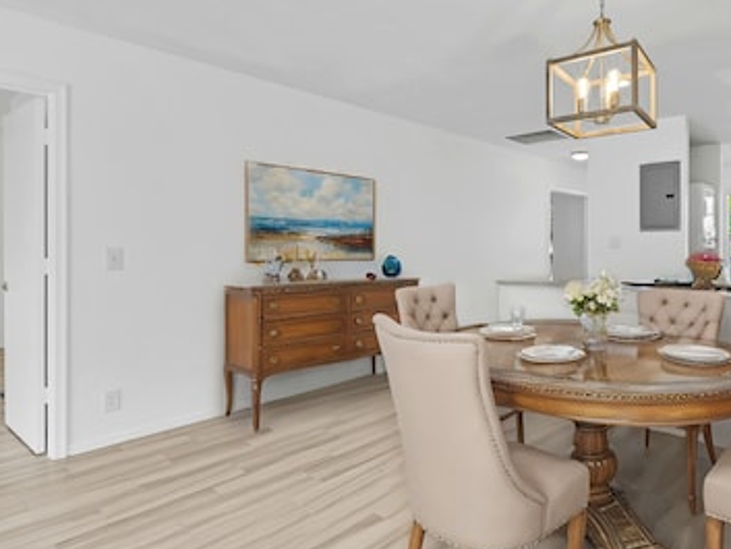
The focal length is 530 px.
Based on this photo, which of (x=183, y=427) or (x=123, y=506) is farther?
(x=183, y=427)

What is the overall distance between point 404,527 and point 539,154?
547 cm

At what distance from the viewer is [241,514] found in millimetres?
2610

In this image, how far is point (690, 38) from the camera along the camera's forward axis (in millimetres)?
2743

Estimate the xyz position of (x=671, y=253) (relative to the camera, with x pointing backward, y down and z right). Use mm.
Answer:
(-4513, -196, 2892)

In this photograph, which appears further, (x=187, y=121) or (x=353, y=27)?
(x=187, y=121)

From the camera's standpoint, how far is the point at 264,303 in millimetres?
3672

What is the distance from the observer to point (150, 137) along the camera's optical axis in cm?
363

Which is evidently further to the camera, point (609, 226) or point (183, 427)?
point (609, 226)

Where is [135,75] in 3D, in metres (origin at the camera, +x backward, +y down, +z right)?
(-3.54, -1.27, -1.40)

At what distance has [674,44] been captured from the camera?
2.85 metres

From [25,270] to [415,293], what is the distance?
2.36 metres

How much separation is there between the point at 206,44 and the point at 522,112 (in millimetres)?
2693

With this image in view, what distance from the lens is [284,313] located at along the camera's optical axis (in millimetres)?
3785

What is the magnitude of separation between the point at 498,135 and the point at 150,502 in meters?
4.52

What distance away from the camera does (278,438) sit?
3537mm

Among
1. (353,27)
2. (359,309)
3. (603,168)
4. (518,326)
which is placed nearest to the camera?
(518,326)

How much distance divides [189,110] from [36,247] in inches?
48.4

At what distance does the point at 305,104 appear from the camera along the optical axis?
4.35 meters

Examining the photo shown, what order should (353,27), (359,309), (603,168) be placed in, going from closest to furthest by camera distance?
(353,27) → (359,309) → (603,168)

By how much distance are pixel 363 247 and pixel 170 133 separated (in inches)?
71.0

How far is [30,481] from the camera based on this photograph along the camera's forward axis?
10.2 ft

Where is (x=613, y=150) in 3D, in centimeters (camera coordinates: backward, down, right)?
(-485, -126, 251)
